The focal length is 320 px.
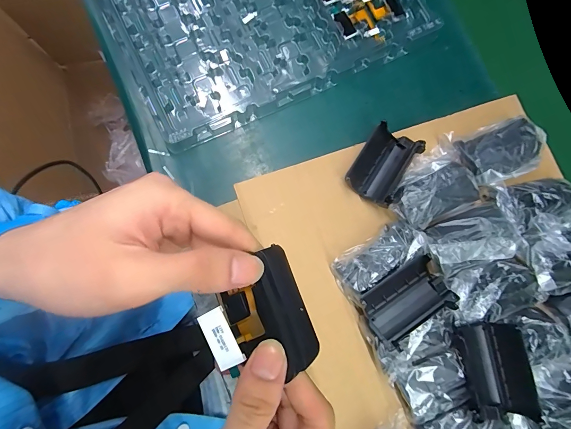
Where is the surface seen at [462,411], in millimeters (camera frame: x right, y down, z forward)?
(143, 159, 259)

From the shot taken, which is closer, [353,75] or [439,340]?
[439,340]

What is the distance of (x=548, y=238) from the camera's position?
26.9cm

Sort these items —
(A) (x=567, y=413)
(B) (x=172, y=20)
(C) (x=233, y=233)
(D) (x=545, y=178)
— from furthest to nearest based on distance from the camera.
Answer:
(B) (x=172, y=20), (D) (x=545, y=178), (A) (x=567, y=413), (C) (x=233, y=233)

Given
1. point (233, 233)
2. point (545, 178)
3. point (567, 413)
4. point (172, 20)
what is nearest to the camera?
point (233, 233)

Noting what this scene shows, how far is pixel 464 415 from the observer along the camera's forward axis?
0.257 m

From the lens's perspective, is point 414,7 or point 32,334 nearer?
point 32,334

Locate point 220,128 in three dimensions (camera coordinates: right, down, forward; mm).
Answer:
(-62, -82, 305)

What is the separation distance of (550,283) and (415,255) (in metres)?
0.113

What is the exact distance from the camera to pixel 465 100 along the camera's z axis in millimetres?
323

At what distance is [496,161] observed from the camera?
0.286 metres

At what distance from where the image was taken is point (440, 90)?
32.8cm

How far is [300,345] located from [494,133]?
262mm

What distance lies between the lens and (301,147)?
318 mm

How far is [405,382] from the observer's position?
259mm

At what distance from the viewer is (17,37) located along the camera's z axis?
67.8 cm

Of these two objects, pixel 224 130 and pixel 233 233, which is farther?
pixel 224 130

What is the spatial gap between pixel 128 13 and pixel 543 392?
1.669 ft

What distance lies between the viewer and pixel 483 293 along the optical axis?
0.266 metres

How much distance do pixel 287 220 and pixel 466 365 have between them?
0.188m

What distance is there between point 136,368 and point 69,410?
66mm

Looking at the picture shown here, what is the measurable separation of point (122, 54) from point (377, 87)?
256 millimetres

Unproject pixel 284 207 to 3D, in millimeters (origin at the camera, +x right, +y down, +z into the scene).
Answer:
(-1, -6, 295)
